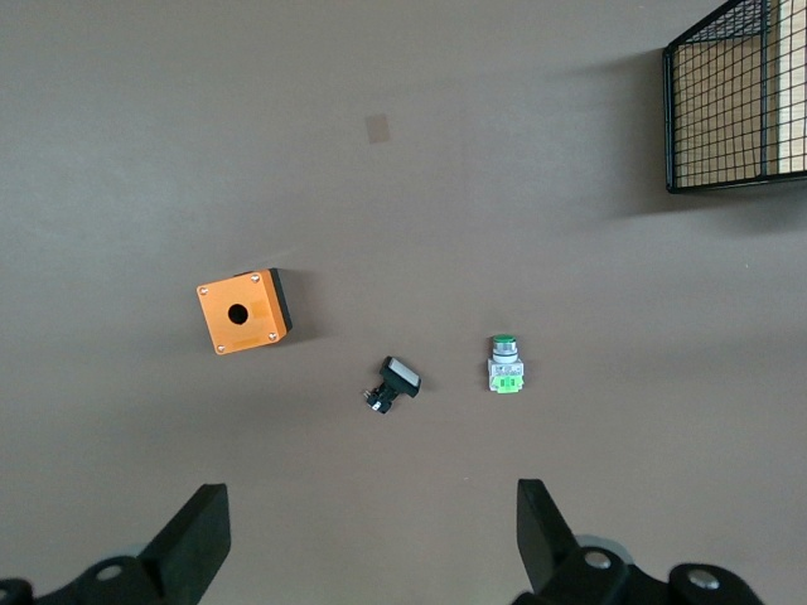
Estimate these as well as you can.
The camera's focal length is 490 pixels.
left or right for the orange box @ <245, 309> left
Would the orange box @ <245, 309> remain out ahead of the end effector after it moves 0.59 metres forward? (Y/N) N
